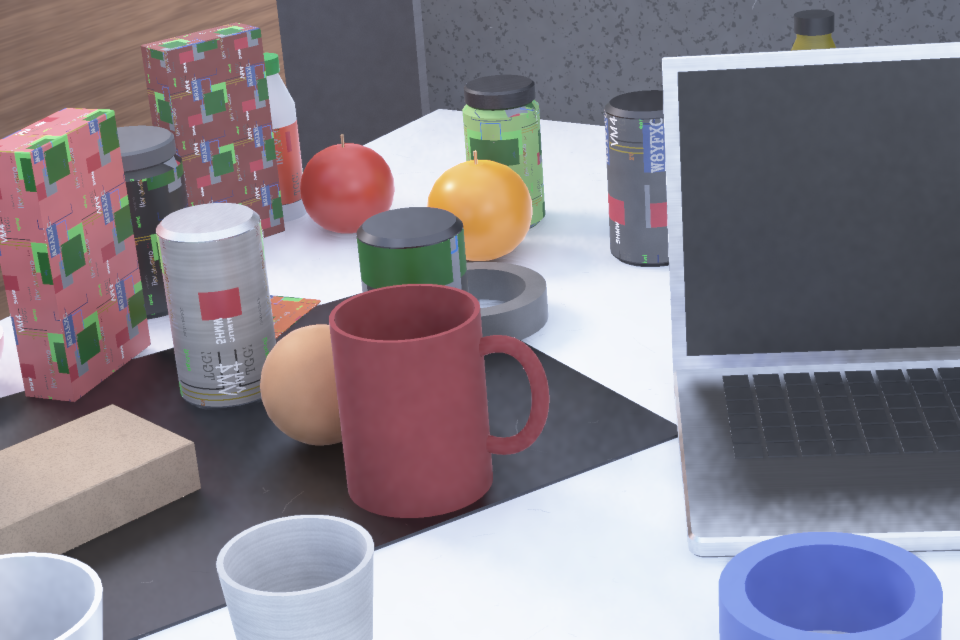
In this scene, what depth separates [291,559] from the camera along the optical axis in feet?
2.52

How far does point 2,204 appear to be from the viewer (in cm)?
108.4

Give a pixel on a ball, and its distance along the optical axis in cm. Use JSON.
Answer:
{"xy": [303, 386], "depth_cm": 100.0}

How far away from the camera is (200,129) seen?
134.2 centimetres

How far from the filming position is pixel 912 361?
3.515 feet

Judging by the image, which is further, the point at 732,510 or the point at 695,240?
the point at 695,240

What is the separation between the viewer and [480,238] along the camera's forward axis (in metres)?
1.29

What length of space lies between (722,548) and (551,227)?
53.7 cm

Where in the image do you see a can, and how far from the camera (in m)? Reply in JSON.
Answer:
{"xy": [217, 303], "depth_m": 1.066}

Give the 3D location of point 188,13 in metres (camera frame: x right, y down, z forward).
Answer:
(-0.295, -0.310, 1.716)

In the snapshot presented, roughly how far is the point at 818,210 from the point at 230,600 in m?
0.50

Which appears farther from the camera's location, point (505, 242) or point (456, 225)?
point (505, 242)

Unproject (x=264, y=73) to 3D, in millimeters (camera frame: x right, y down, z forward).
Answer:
(-174, -199, 1368)

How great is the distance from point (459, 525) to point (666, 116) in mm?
295

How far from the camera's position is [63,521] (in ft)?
3.07

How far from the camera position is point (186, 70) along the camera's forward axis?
51.97 inches

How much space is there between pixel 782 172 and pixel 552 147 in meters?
0.55

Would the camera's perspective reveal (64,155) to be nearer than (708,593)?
No

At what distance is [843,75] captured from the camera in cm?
104.3
